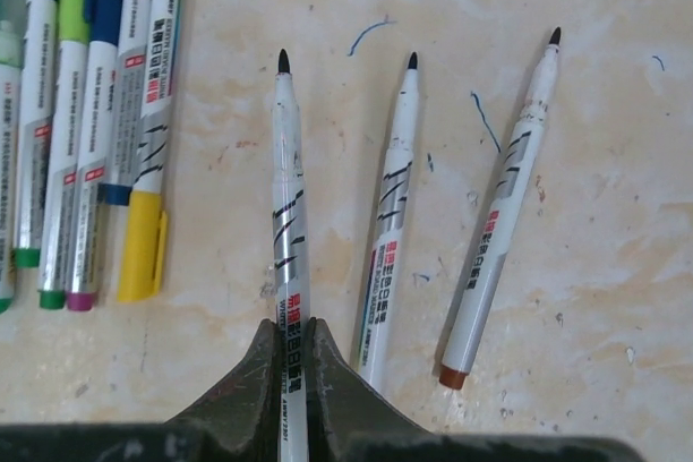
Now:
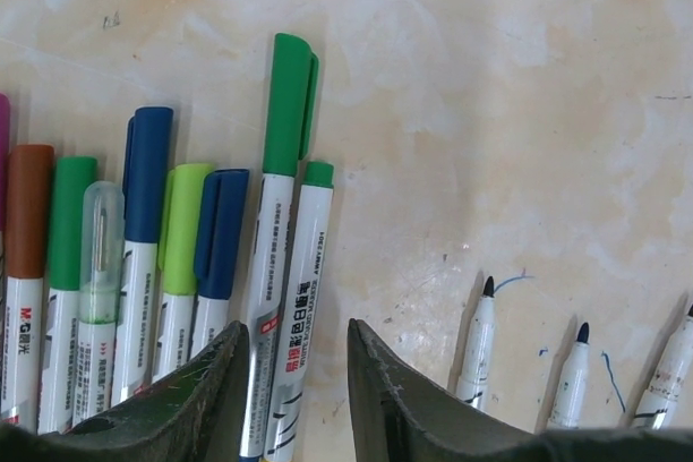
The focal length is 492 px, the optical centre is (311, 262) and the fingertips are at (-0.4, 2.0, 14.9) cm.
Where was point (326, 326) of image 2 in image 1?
[205, 76]
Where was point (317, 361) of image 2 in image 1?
[199, 109]
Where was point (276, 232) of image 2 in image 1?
out of view
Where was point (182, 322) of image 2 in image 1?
[75, 65]
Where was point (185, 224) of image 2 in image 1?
out of view
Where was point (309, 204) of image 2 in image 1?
out of view
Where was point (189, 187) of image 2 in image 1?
out of view
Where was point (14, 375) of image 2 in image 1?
out of view
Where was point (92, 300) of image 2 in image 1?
out of view
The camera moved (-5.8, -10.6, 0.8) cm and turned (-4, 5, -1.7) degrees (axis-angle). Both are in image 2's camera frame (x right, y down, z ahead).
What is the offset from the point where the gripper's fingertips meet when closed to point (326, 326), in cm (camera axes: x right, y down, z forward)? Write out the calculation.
Same point in image 1: (205, 76)
Lens distortion: small
Without the rotation = (205, 76) rotated by (4, -5, 1.7) degrees = (162, 27)
Disparity in y = 27 - 326 = -299 px
Pixels from centre = 27 - 262 = -235 px
Depth = (focal length × move down - pixels from centre × move ahead) / disparity = (492 × (-10.6) - (-235) × 0.8) / (-299) = (-5215.2 - (-188)) / (-299) = -5027.2 / (-299) = 16.8 cm
Right of the camera = (x - centre x) × depth / focal length = (326 - 311) × 16.8 / 492 = 0.5 cm
Down from the camera = (y - centre y) × depth / focal length = (326 - 262) × 16.8 / 492 = 2.2 cm
Offset = (right, down, depth) - fingertips = (0.5, 2.2, 16.8) - (-0.4, 2.0, 14.9) = (0.9, 0.2, 1.9) cm
Between the fingers? maybe
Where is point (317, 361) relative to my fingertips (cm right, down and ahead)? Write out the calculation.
Same point in image 1: (199, 109)
Lens distortion: small
Without the rotation = (199, 109) rotated by (4, -5, 1.7) degrees = (155, 62)
Disparity in y = 62 - 361 = -299 px
Pixels from centre = 62 - 262 = -200 px
Depth = (focal length × move down - pixels from centre × move ahead) / disparity = (492 × (-10.6) - (-200) × 0.8) / (-299) = (-5215.2 - (-160)) / (-299) = -5055.2 / (-299) = 16.9 cm
Right of the camera = (x - centre x) × depth / focal length = (317 - 311) × 16.9 / 492 = 0.2 cm
Down from the camera = (y - centre y) × depth / focal length = (361 - 262) × 16.9 / 492 = 3.4 cm
Offset = (right, down, depth) - fingertips = (0.2, 3.4, 16.9) - (-0.4, 2.0, 14.9) = (0.6, 1.4, 2.0) cm
Between the fingers? no
